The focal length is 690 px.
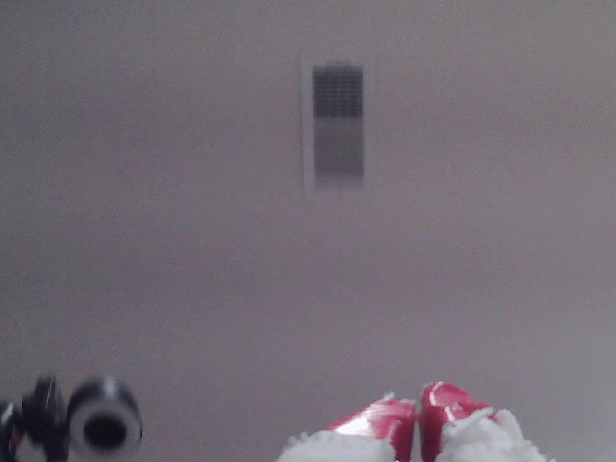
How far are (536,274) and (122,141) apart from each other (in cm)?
68.8

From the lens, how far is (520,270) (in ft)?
3.411

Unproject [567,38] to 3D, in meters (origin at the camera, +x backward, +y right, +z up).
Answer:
(-0.928, 0.379, 0.294)

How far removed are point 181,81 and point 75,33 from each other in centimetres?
20.7

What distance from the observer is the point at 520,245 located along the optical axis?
40.55 inches

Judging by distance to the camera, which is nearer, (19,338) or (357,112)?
(357,112)

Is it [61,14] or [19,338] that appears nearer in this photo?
[61,14]

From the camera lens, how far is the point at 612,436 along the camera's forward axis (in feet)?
3.613

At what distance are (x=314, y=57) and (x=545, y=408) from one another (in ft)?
2.291

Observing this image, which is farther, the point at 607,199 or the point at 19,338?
the point at 19,338

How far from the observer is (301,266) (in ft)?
3.529

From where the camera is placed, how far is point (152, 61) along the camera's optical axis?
1.007 metres

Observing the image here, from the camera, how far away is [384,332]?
3.582 ft

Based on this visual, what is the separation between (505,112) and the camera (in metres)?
0.974

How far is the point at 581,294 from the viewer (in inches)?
40.94

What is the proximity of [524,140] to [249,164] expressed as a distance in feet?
1.360

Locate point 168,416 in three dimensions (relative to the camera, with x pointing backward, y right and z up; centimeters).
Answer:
(-117.9, -25.5, -33.0)

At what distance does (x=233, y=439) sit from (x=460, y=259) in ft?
1.684

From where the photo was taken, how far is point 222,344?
1.127 m

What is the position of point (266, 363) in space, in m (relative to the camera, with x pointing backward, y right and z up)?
(-1.129, -0.070, -0.220)

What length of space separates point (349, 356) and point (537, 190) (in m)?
0.403
